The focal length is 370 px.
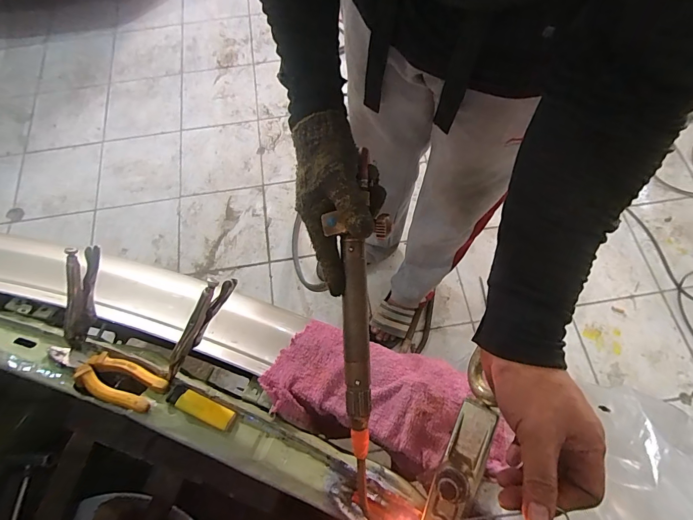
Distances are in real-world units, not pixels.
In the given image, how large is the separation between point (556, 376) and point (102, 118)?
6.380 feet

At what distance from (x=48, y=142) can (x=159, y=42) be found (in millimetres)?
689

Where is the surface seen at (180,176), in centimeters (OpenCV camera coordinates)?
(-65.5, -33.2, 148.0)

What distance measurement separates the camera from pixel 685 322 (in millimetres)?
1174

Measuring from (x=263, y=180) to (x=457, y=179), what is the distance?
0.923 m

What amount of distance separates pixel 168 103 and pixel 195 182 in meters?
0.453

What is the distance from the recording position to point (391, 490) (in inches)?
16.62

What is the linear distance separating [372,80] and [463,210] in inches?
11.93

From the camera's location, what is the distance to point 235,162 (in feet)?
4.793

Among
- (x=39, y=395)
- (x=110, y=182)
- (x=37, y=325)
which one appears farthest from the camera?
(x=110, y=182)

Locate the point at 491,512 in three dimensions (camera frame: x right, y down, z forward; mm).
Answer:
(156, 271, 402)

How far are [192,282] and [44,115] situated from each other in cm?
176.1

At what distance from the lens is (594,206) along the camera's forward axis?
0.948ft

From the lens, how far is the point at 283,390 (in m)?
0.454

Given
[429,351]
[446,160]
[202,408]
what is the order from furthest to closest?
[429,351] > [446,160] > [202,408]

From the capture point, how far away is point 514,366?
0.291 m

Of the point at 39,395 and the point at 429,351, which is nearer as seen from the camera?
the point at 39,395

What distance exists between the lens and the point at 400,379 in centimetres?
50.1

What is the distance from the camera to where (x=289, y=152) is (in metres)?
1.456

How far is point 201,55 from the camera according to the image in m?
1.736

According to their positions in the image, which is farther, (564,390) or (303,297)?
(303,297)

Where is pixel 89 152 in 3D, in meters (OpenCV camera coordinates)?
(-1.088, -0.455, 1.584)

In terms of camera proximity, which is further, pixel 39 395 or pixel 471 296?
pixel 471 296
